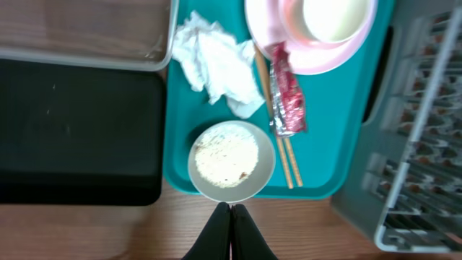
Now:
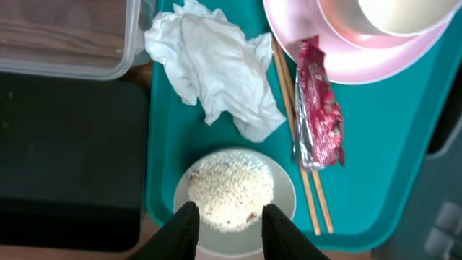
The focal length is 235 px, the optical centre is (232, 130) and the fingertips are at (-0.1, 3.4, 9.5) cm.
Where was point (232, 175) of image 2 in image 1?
[227, 144]
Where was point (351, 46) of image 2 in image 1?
[306, 48]
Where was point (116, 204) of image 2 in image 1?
[138, 173]
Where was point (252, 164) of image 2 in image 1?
[242, 135]
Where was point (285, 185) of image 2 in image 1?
[266, 151]
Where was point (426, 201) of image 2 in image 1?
[363, 155]
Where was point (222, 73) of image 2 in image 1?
[223, 67]
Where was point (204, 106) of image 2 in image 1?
[209, 91]
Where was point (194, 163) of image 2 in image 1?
[199, 136]
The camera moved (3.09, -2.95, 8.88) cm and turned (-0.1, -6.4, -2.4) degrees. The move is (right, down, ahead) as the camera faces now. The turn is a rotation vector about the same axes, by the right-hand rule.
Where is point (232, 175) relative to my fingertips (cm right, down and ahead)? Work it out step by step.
Match in image 1: (227, 144)
Lens distortion: small
With the camera's turn undone = (227, 144) rotated by (0.1, 6.4, 2.4) degrees = (253, 144)
Shift in y = 144 - 175 = -31 px
Pixels from centre = 144 - 130 = 14 px
Depth = (focal length · move down - pixels from centre · move ahead) / shift = (235 · (-2.95) - 14 · 8.88) / (-31) = (-693.25 - 124.32) / (-31) = -817.57 / (-31) = 26.4 cm
Right of the camera = (x - centre x) · depth / focal length = (232 - 232) · 26.4 / 235 = 0.0 cm
Down from the camera = (y - centre y) · depth / focal length = (175 - 130) · 26.4 / 235 = 5.1 cm
From the fingertips = (right, down, depth) - fingertips = (0.0, 5.1, 26.4) - (-0.1, 3.4, 9.5) = (0.1, 1.7, 16.9) cm
Between the fingers? no
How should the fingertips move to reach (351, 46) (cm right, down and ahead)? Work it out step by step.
Match in image 1: (306, 48)
Lens distortion: small, but there's too little parallax to triangulate reliably
Estimated depth ≈ 22.4 cm
Right of the camera ≈ 11.5 cm
Down from the camera ≈ -8.1 cm
From the fingertips = (right, down, depth) - fingertips = (11.5, -8.1, 22.4) - (-0.1, 3.4, 9.5) = (11.6, -11.5, 12.9) cm
Between the fingers? no
